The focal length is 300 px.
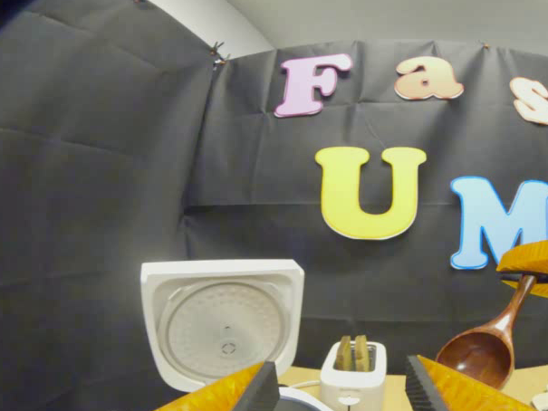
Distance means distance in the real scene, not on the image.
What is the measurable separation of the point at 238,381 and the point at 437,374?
0.099 m

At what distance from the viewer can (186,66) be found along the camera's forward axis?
1.132 metres

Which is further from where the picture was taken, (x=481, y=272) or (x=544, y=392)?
(x=481, y=272)

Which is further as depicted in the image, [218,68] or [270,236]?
[218,68]

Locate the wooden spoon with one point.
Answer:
[485,343]

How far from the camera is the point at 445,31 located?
73.13 inches

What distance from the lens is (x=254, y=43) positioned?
2.511m

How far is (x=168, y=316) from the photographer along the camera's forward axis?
0.370 m

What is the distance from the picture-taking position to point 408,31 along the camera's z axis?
2047 millimetres

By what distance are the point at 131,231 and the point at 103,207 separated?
14.2 centimetres

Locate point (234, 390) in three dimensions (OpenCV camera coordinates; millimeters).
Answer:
(-24, 95, 108)

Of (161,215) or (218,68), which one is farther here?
(218,68)

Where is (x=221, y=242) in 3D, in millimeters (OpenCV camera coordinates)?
(-198, 149, 1056)

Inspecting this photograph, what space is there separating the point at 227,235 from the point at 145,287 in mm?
705

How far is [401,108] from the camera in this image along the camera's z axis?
0.900 meters

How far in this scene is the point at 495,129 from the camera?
74.0 centimetres

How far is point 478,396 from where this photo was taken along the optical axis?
6.9 cm

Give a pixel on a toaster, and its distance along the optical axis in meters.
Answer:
(354,384), 0.427 meters

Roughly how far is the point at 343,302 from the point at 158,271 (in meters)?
0.670
